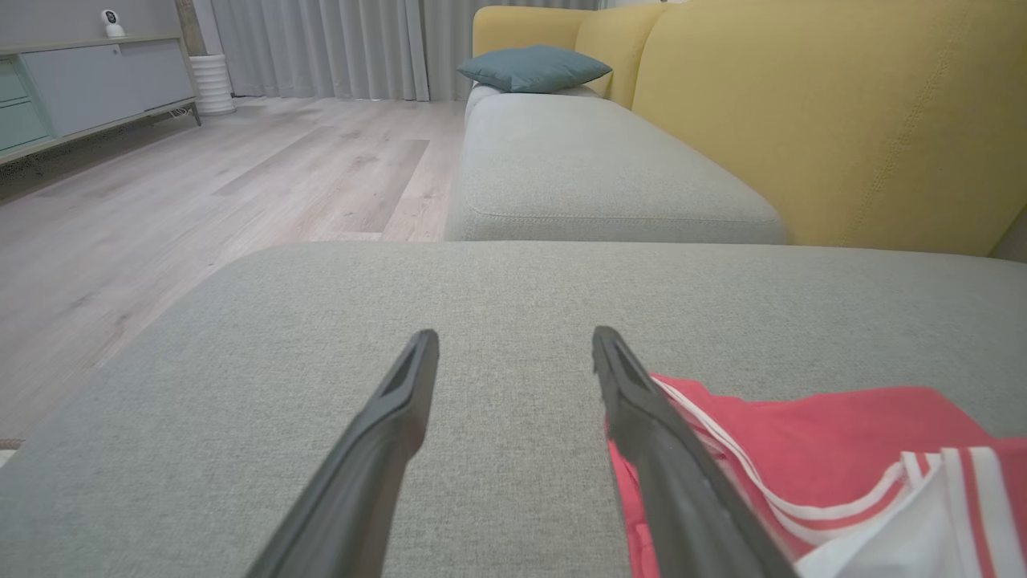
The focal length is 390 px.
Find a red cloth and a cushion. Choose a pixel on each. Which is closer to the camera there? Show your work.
Red cloth: pixel (825, 456), depth ≈ 18.4 cm
Cushion: pixel (536, 69), depth ≈ 148.9 cm
Depths: 18.4 < 148.9
Closer: red cloth
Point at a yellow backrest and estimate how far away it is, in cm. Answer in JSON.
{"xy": [850, 99], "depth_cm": 55.8}
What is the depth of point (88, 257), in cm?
106.4
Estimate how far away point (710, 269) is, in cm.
38.2
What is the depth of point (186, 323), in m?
0.307
